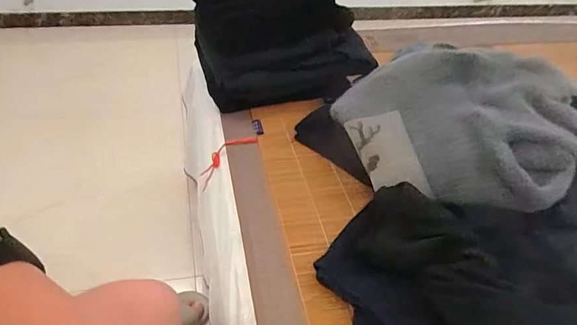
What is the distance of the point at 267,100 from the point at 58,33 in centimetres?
196.6

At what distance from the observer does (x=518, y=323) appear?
1.551ft

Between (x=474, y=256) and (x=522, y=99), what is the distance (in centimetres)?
34.9

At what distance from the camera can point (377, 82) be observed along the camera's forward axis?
2.631 ft

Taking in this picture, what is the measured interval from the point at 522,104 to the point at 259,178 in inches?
18.05

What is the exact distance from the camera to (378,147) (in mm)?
717

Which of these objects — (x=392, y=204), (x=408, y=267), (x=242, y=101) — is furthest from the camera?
(x=242, y=101)

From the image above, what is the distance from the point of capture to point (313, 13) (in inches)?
38.72

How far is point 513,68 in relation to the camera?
778mm

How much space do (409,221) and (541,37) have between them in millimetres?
997

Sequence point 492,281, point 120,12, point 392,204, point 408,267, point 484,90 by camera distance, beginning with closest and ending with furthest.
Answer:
1. point 492,281
2. point 408,267
3. point 392,204
4. point 484,90
5. point 120,12

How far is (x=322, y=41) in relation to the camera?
36.77 inches

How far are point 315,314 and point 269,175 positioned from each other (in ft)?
0.859

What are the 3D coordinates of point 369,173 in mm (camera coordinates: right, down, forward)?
(130, 16, 709)

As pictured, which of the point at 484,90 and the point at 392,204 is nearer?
the point at 392,204

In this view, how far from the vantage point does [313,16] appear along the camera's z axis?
3.253 ft

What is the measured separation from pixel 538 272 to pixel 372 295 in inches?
8.82

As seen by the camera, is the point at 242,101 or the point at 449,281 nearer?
the point at 449,281

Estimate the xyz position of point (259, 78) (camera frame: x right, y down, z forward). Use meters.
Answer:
(-0.062, -0.180, 0.902)

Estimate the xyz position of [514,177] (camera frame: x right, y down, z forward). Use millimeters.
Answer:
(315, 19, 624)

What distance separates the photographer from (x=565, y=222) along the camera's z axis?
661 millimetres

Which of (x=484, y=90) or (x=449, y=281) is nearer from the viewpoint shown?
(x=449, y=281)

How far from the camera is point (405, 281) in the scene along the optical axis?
546mm
